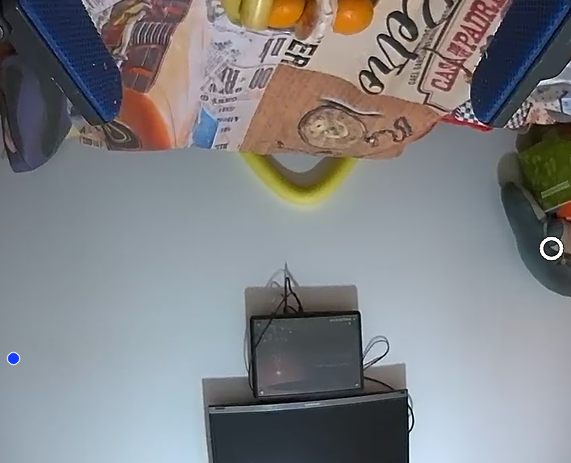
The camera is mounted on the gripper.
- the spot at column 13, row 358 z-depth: 1.35 m
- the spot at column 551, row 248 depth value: 1.49 m
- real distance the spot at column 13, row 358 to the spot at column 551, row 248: 2.22 m
